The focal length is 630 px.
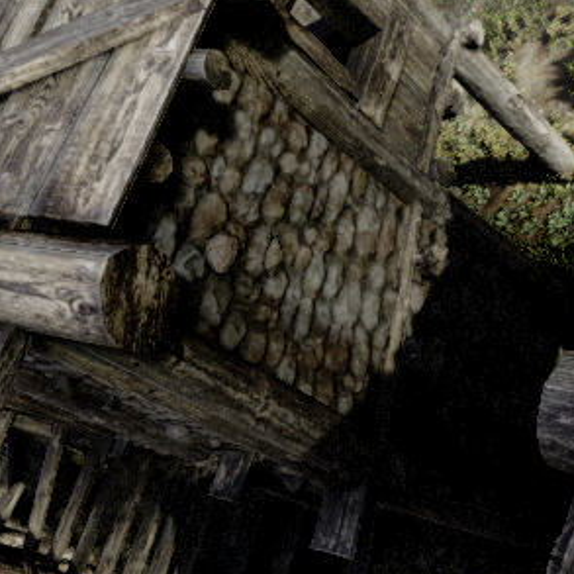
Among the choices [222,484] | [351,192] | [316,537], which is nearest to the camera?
[316,537]

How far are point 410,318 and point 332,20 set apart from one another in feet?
10.3

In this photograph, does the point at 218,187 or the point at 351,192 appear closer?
the point at 218,187

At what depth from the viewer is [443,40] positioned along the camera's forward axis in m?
6.96

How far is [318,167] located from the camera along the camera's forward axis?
535 cm

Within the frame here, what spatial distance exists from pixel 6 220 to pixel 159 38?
149cm

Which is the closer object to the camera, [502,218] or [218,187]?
[218,187]

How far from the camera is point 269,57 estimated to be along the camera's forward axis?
16.3 feet

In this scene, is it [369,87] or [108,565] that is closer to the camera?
[369,87]

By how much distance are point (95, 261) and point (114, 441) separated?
19.7ft

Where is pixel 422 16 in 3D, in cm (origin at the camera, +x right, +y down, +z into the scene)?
(151, -298, 676)

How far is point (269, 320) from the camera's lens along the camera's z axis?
15.8 feet

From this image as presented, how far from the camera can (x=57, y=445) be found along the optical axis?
968 centimetres

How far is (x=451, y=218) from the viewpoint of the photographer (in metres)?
6.22

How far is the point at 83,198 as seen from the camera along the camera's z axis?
3.67 metres

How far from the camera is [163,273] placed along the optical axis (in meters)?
3.49

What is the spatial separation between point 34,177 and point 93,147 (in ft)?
1.30

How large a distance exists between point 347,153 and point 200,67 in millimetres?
1951

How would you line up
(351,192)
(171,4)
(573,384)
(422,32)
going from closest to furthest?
(573,384), (171,4), (351,192), (422,32)

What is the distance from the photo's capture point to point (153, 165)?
13.1ft

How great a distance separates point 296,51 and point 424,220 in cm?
198

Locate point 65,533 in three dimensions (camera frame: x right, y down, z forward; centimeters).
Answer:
(-303, 343, 909)

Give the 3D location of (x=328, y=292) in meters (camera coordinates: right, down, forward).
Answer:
(0.37, 0.04, 5.21)
